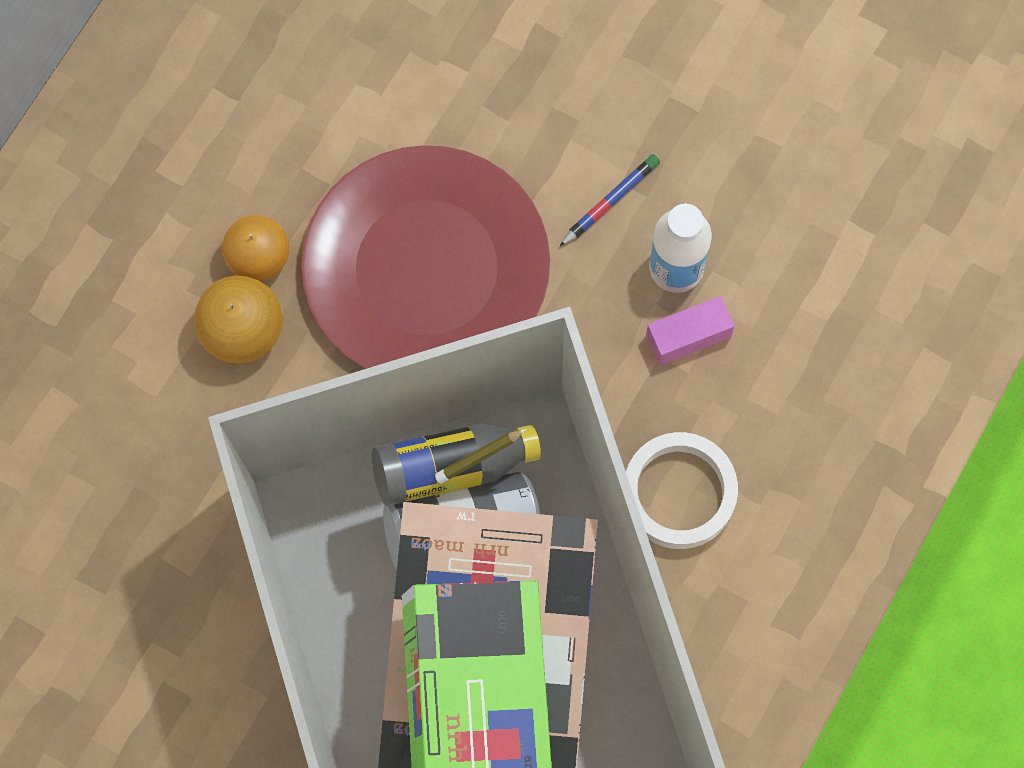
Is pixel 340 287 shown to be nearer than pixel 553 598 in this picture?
No

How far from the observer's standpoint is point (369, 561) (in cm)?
191.6

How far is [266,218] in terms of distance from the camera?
1.956 m

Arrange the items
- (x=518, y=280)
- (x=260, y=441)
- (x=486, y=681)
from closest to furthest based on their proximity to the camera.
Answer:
(x=486, y=681), (x=260, y=441), (x=518, y=280)

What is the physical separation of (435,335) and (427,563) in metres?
0.277

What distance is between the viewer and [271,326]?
75.54 inches

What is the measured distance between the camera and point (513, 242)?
1.982 m

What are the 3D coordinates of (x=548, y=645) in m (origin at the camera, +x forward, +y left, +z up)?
(1.757, -0.029, -0.210)

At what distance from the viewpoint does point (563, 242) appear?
1985 mm

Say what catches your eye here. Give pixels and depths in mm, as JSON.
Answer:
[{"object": "plate", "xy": [422, 254], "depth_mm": 1987}]

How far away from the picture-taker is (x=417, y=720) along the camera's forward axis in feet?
5.484

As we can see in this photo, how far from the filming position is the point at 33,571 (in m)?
1.920

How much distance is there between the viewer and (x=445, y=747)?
1652 millimetres

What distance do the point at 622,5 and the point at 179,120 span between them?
0.427m

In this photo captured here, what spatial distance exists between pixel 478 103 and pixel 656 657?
54.5 centimetres

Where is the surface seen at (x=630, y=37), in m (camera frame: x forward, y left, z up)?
(2.043, -0.111, 0.323)

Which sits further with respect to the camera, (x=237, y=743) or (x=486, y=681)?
(x=237, y=743)

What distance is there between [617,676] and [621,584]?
0.080m
